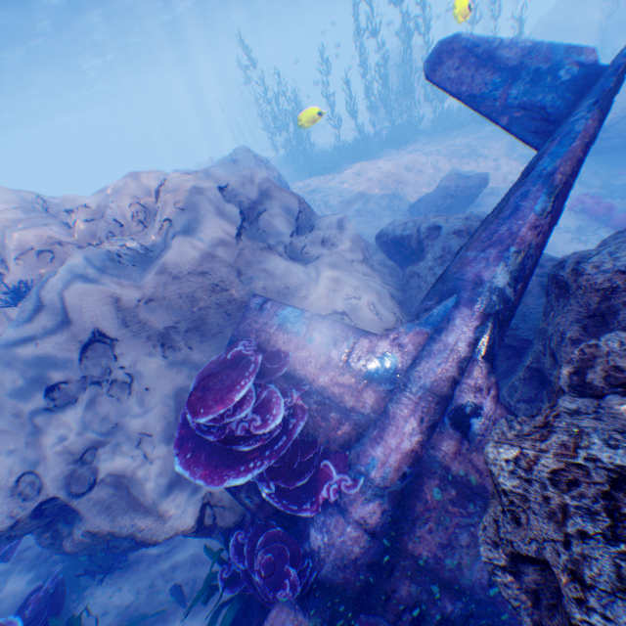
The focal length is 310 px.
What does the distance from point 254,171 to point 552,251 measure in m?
9.71

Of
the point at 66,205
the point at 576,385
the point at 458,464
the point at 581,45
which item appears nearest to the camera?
the point at 576,385

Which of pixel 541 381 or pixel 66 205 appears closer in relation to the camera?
pixel 541 381

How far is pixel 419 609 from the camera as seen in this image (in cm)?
352

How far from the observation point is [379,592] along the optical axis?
3.59 m

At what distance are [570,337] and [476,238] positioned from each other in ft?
4.97

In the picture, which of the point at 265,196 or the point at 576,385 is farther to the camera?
the point at 265,196

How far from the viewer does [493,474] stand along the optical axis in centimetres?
224

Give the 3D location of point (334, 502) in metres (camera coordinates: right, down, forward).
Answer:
(0.24, 2.17, 3.58)

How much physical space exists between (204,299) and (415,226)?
450 centimetres

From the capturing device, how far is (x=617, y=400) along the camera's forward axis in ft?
6.93

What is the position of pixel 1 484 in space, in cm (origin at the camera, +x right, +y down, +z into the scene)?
(-425, 234, 427)

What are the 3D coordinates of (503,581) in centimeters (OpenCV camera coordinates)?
(129, 182, 212)

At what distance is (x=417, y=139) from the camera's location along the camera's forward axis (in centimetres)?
1919

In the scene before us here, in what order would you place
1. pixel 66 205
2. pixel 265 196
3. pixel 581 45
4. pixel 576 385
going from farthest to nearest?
pixel 581 45 → pixel 66 205 → pixel 265 196 → pixel 576 385

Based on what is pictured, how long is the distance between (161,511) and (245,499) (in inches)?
49.4

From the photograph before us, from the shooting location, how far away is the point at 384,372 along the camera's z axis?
12.1 feet

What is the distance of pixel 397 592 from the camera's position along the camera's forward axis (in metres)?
3.55

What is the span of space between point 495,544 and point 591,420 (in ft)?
3.53

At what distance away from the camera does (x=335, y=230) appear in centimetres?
657

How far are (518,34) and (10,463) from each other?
76.0ft

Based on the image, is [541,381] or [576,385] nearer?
[576,385]

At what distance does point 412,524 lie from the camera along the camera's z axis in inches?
139
